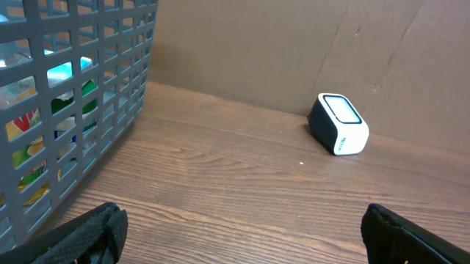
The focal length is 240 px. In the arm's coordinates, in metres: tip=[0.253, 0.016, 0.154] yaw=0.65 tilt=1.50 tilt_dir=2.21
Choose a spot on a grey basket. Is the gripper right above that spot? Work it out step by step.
Grey basket: at (121, 48)
Going straight down, the gripper lands: below the picture
Gap right in the picture ~ -0.125 m
Gap up in the picture ~ 0.197 m
Picture right, in the arm's axes = (cos(yaw), sin(yaw)) = (cos(0.65), sin(0.65)) = (0.796, 0.605)
Picture up, in the arm's axes = (-sin(yaw), cos(yaw)) = (-0.605, 0.796)
Move = gap right * picture right + gap up * picture up = -0.125 * (0.796, 0.605) + 0.197 * (-0.605, 0.796) = (-0.219, 0.081) m
Goal = tip + move = (0.253, 0.016) + (-0.219, 0.081) = (0.034, 0.097) m
Length of the move = sqrt((-0.219)**2 + 0.081**2) = 0.233 m
Lined up (within 0.02 m)? 0.233 >= 0.02, so no
